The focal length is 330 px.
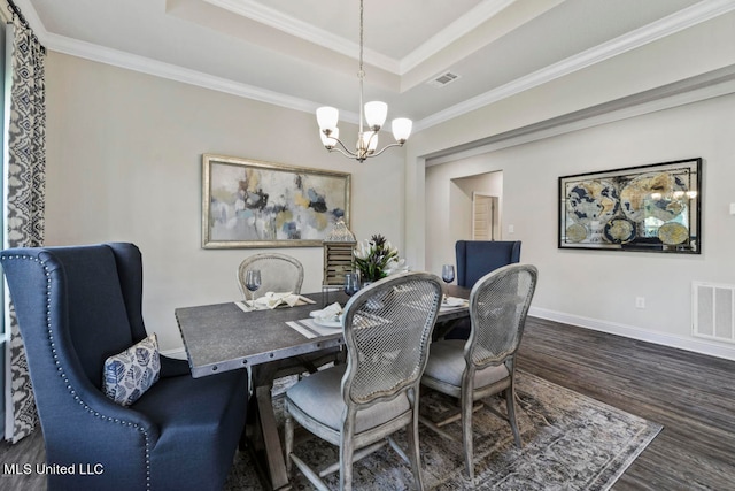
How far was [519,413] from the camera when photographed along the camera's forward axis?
85.4 inches

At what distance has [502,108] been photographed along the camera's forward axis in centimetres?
349

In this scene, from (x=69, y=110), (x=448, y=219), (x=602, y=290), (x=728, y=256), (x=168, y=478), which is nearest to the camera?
(x=168, y=478)

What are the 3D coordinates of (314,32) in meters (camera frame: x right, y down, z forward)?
(-0.47, -1.88, 2.88)

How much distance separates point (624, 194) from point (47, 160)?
570 cm

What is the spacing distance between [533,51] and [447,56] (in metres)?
0.71

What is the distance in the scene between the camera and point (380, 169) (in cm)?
443

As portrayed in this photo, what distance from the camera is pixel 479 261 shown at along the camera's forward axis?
2.79 metres

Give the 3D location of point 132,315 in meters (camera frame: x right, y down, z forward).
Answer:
(-1.21, 0.36, 1.68)

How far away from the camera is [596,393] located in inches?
96.9

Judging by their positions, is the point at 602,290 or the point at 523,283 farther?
the point at 602,290

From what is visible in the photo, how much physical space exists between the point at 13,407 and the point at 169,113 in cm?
246

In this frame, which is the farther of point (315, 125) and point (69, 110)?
point (315, 125)

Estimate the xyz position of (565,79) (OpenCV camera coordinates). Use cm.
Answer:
(181, -151, 298)

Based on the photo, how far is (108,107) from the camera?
2773mm

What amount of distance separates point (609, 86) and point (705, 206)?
1.75m

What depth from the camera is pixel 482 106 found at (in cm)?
367

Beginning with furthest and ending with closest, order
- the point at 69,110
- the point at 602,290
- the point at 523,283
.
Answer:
1. the point at 602,290
2. the point at 69,110
3. the point at 523,283

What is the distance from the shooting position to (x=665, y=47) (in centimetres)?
242

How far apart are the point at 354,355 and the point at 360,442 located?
0.39 meters

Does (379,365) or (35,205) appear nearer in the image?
(379,365)

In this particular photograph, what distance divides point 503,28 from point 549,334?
10.8ft

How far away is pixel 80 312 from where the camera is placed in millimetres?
1274
